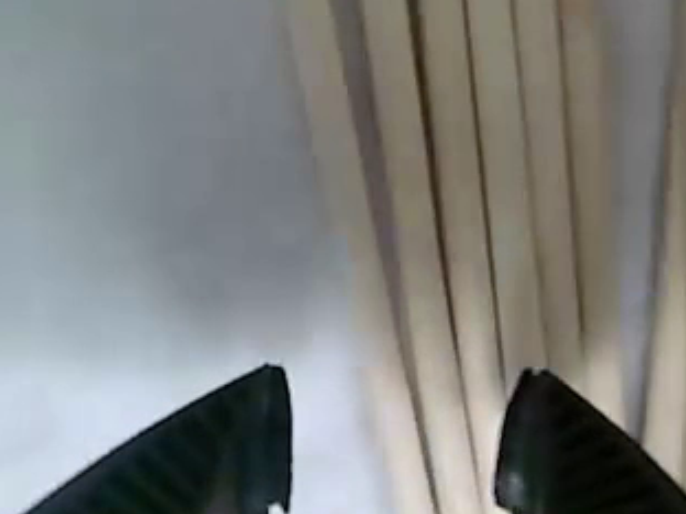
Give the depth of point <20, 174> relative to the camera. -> Point <20, 174> appears at a camera distance of 13.6 cm.
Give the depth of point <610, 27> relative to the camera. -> Point <610, 27> appears at a camera distance of 14.7 cm.
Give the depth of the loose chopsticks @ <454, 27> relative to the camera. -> The loose chopsticks @ <454, 27> appears at a camera distance of 14.0 cm.
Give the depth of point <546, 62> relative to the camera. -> Point <546, 62> appears at a camera distance of 14.4 cm.
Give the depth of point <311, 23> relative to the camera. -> Point <311, 23> appears at a camera distance of 13.5 cm.
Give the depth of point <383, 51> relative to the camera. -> Point <383, 51> appears at a camera distance of 13.9 cm.
